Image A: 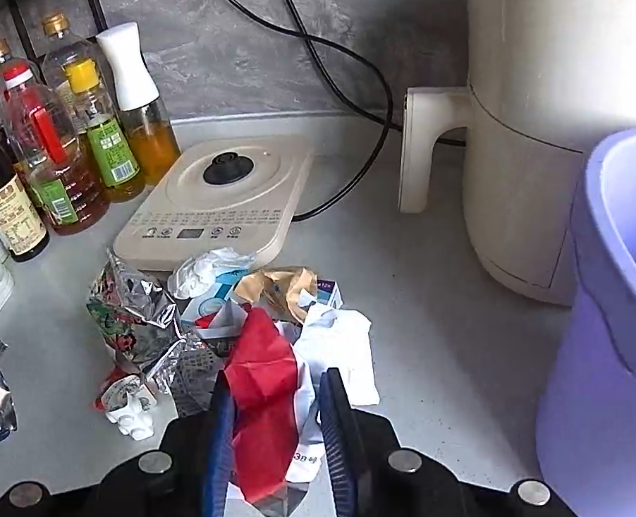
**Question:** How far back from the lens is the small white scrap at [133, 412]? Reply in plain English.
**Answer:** Estimated at 24.4 cm.

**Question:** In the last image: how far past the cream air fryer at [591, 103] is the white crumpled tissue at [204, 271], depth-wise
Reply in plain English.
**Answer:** Depth difference is 10.8 cm.

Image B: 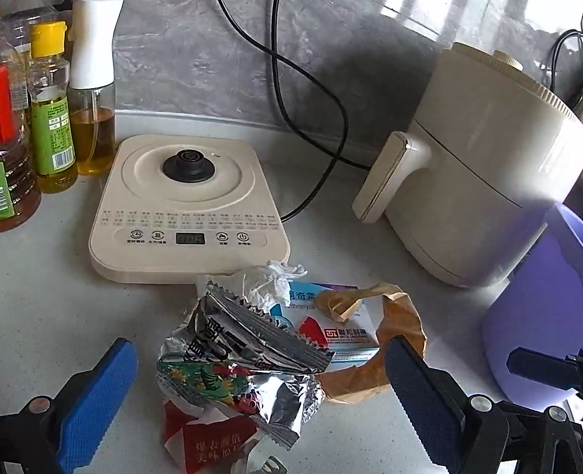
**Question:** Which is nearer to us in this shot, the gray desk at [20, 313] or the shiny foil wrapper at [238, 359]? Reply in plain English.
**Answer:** The shiny foil wrapper is closer.

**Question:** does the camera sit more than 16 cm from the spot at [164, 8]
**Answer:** Yes.

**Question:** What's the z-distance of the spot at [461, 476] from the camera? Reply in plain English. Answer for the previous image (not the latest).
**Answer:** It's roughly 22.1 cm from the lens.

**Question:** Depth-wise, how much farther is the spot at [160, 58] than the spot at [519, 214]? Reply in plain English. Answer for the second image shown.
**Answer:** It's 4.8 cm farther away.

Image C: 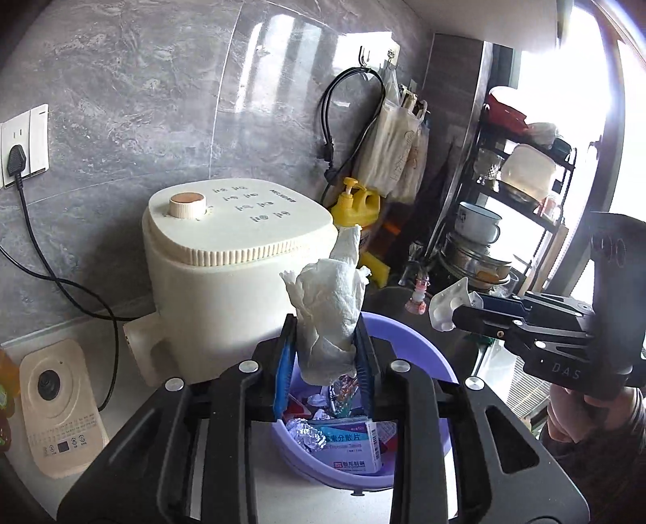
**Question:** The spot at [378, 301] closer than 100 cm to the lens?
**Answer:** Yes.

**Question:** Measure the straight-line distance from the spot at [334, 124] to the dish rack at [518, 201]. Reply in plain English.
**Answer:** I'd say 48.6 cm.

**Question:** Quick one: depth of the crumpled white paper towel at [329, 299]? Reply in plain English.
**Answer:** Approximately 9.9 cm.

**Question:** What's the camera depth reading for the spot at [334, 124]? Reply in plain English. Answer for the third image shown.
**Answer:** Somewhere near 45.7 cm.

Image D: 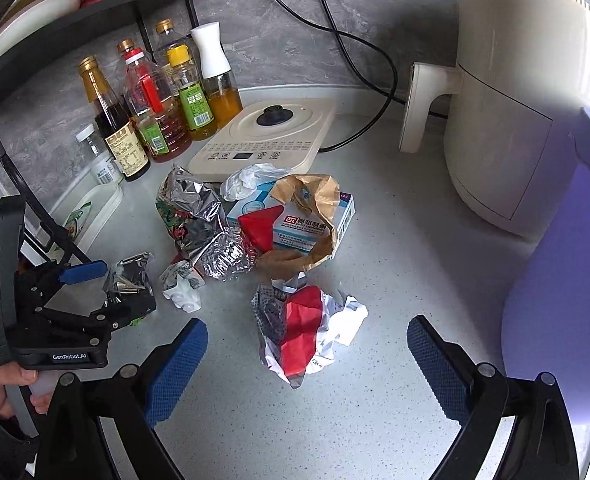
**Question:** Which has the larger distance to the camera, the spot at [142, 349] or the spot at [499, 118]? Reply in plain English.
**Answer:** My answer is the spot at [142, 349].

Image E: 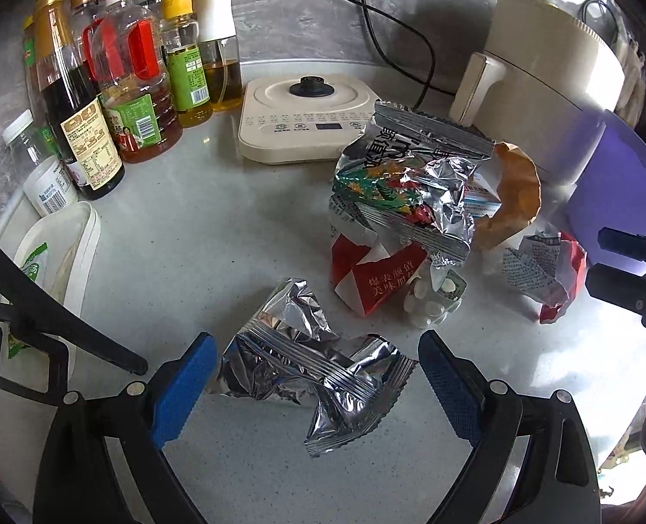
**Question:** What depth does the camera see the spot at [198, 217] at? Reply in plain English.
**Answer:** It's 18.9 cm away.

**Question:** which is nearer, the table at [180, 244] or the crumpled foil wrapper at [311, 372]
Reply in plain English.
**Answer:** The closer one is the crumpled foil wrapper.

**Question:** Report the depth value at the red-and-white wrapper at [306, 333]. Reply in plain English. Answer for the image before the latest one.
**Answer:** Estimated at 12.2 cm.

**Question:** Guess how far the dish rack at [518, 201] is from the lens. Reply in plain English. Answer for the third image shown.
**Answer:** The depth is 46.7 cm.

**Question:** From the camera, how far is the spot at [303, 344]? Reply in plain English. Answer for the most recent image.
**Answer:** Close to 10.8 cm.

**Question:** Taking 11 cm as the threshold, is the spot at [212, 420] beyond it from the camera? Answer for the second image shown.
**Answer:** Yes.

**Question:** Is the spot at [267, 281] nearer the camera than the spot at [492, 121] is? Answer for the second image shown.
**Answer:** Yes.

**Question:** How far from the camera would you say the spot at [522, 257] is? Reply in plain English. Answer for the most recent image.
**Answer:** The camera is 14.3 cm from the spot at [522, 257].

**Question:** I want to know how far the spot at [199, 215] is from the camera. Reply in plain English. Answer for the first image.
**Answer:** 40.7 cm, roughly.

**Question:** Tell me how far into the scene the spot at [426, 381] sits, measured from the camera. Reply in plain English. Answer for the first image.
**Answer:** Looks like 27.5 cm.

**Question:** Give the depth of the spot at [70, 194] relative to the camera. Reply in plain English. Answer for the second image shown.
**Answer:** Close to 27.6 cm.

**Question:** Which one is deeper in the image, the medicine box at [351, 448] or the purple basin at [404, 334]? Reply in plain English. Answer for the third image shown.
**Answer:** The purple basin is farther.

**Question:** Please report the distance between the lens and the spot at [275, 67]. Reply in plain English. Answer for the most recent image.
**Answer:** Looks like 31.5 cm.

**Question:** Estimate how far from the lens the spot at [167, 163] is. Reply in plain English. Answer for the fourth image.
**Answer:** 39.2 cm from the camera.

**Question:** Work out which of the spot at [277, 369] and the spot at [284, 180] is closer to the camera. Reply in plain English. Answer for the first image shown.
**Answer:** Should be the spot at [277, 369].

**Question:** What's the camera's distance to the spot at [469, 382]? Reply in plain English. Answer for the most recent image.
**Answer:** I'd estimate 7.0 cm.

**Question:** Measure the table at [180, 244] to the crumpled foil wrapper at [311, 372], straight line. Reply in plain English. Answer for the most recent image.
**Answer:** Just about 13.7 cm.

